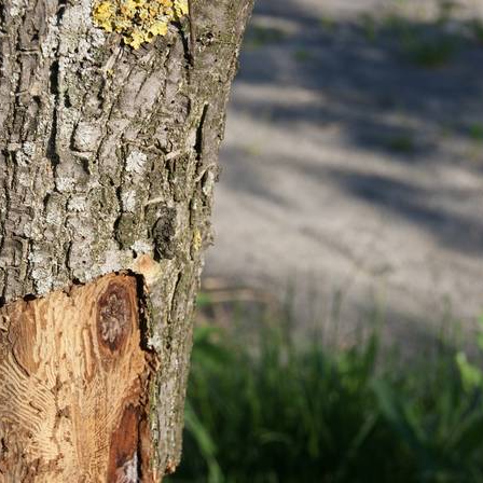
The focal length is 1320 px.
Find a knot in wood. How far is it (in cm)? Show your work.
Position in the image: (113, 315)
Edge pixels: (111, 349), (115, 284)
Span in pixels = sqrt((115 - 111)^2 + (349 - 284)^2) = 65 px
Physical span ≈ 4.1 cm
Depth = focal length * physical span / span in pixels = 1320 * 4.1 / 65 = 83.3 cm
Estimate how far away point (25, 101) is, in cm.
73.4
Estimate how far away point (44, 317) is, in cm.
79.7
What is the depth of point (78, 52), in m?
0.730
